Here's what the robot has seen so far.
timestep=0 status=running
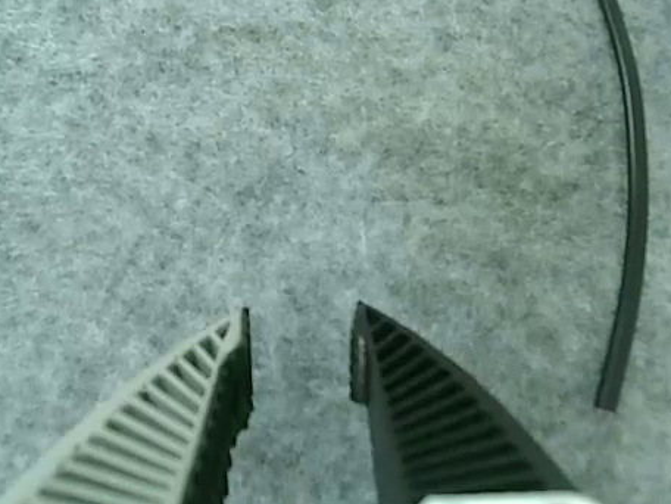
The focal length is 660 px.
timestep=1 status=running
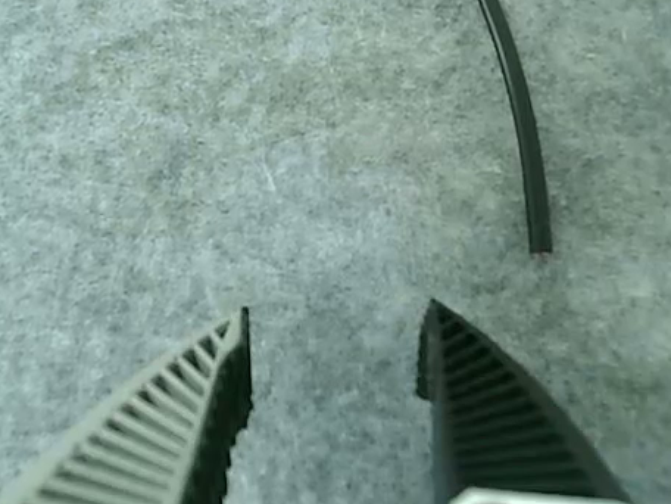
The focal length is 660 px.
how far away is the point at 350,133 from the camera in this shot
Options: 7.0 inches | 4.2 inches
7.0 inches
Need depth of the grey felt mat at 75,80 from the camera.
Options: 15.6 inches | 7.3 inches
7.3 inches
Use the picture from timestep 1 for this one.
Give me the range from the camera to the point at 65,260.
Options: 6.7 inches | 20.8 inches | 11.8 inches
6.7 inches
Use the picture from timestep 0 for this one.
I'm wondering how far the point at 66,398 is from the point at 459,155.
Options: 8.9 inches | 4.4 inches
4.4 inches
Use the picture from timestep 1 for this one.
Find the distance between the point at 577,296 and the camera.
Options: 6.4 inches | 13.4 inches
6.4 inches
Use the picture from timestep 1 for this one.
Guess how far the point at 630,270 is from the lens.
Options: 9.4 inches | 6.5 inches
6.5 inches
